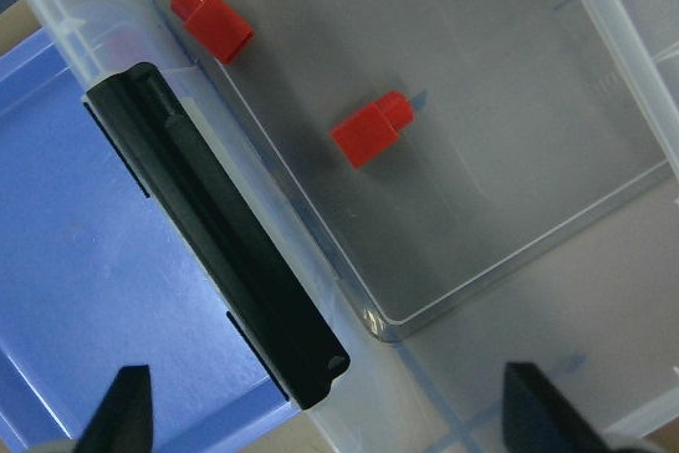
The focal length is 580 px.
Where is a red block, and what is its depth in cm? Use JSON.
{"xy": [209, 18], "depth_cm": 38.8}
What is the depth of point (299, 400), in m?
0.27
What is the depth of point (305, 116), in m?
0.43
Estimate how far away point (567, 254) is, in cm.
43.8
